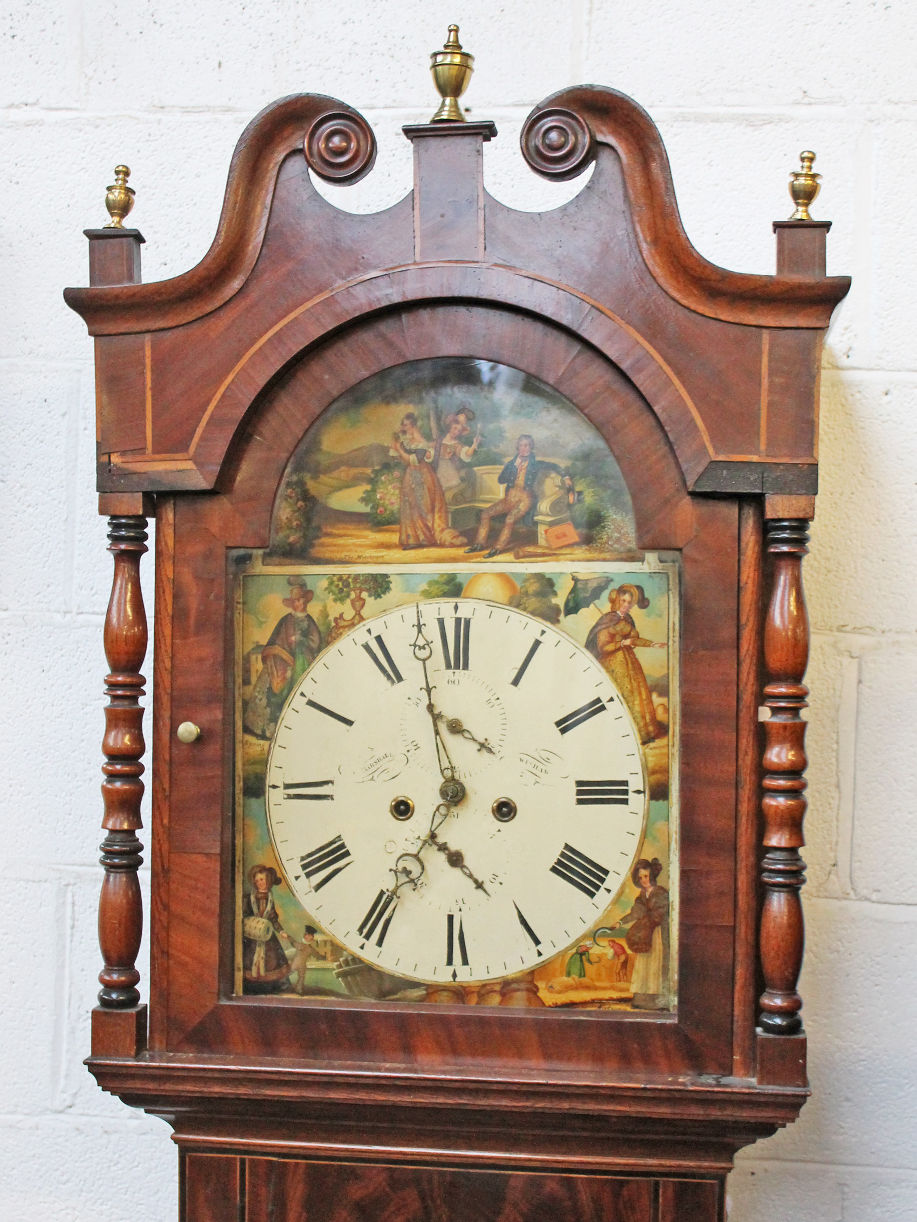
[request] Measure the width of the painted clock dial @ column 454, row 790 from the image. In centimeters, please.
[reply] 29.2 centimeters.
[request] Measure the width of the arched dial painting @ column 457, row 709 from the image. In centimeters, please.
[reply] 33.5 centimeters.
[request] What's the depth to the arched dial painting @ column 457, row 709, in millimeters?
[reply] 1539 millimeters.
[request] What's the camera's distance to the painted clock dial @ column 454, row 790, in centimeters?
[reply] 153.3 centimeters.
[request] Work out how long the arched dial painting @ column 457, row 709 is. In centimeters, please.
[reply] 49.7 centimeters.
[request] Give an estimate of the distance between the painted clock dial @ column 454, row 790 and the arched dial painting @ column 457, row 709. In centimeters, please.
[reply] 6.2 centimeters.
